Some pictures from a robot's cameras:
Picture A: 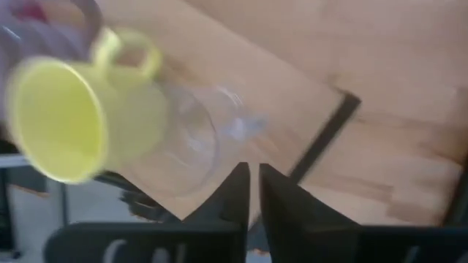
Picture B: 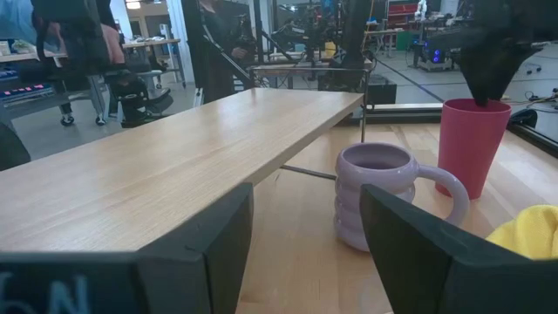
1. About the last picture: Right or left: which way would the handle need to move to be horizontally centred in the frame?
left
